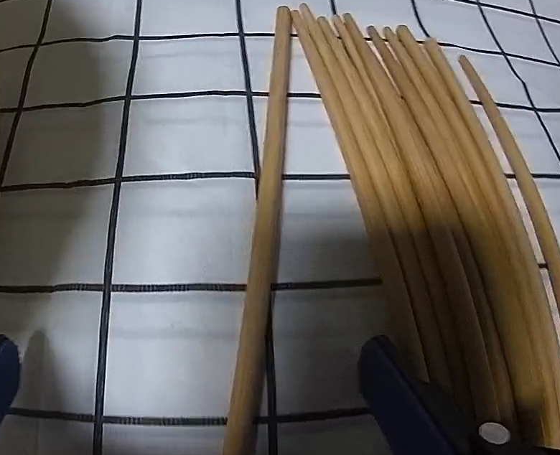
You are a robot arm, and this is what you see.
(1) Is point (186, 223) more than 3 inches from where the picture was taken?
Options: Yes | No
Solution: Yes
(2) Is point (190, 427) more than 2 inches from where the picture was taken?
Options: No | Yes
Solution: Yes
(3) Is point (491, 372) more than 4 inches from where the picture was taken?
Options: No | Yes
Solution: Yes
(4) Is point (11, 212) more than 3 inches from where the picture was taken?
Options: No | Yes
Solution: Yes
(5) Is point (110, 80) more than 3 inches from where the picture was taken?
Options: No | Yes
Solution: Yes
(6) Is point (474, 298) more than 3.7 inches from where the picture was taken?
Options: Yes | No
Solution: Yes
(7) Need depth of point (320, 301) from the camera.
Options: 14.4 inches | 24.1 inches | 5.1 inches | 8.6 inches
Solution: 5.1 inches
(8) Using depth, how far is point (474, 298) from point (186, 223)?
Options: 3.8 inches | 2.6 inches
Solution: 3.8 inches
